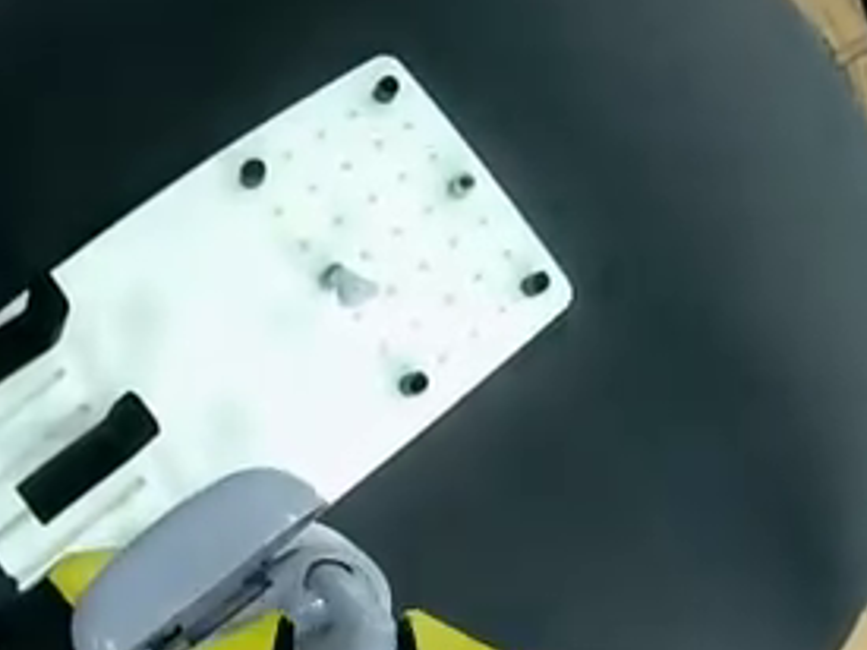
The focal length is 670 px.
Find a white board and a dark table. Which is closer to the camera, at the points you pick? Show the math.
White board: at (263, 307), depth ≈ 29.3 cm
Dark table: at (669, 58), depth ≈ 36.6 cm
Compare the depths: 29.3 < 36.6
Answer: white board
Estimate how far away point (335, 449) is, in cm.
29.8
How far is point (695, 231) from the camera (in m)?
0.359
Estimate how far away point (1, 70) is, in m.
0.274
